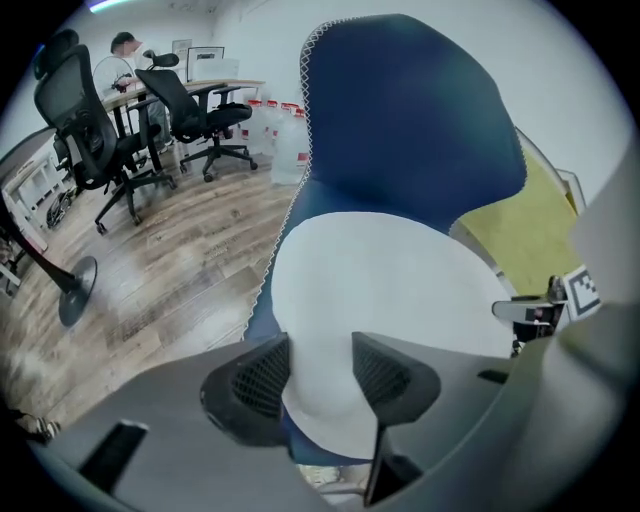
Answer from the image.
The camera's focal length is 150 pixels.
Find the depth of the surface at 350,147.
Approx. 212 mm.
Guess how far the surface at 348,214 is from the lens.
Approx. 185 mm.
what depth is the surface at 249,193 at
Approx. 983 mm.
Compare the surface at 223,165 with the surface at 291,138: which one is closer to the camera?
The surface at 291,138.
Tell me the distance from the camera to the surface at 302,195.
Approx. 249 mm.
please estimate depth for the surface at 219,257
Approx. 639 mm.
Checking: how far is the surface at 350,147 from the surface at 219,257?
Approx. 699 mm.
